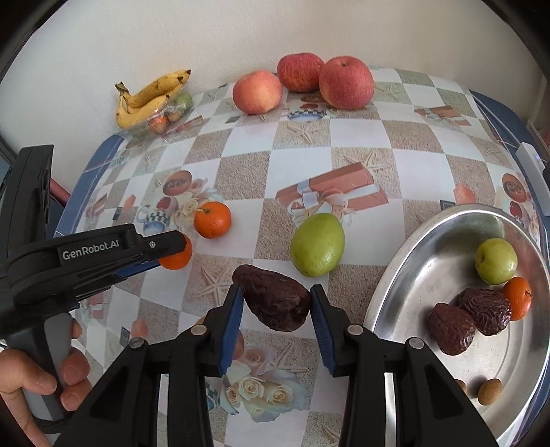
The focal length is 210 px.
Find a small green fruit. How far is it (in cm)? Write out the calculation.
Location: (318, 241)
Edges: (293, 264), (341, 226)
Size in the image = √((341 − 293)² + (264 − 226)²) = 61 px
Actual size ≈ 4.2 cm
Depth = focal length × actual size / size in the image = 210 × 4.2 / 61 = 14.5 cm
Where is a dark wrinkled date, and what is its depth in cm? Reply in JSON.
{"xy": [442, 325], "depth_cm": 10.0}
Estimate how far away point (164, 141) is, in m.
0.312
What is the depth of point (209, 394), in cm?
13.9
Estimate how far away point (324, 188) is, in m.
0.185
